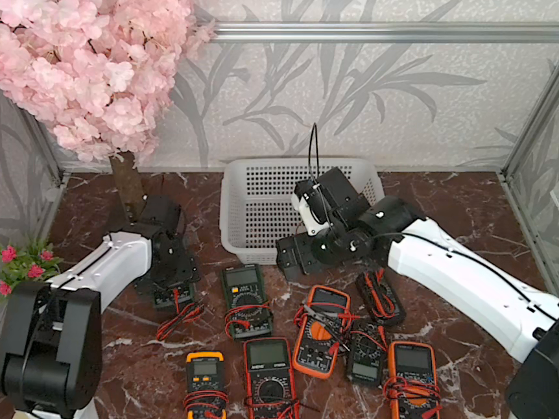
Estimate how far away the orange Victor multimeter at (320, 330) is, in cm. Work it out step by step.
Actual span ≈ 17.8 cm
Endpoints: (309, 374), (332, 285)
Span in the image = √((332 - 309)² + (374 - 285)²) = 92 px
Focal length ≈ 480 px
Depth = focal length × actual span / span in the image = 480 × 17.8 / 92 = 92.9 cm
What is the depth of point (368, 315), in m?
0.967
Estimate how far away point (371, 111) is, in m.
1.145
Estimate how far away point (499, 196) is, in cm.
119.1
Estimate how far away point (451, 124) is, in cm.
118.1
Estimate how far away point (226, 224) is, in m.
0.995
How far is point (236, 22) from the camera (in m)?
0.967
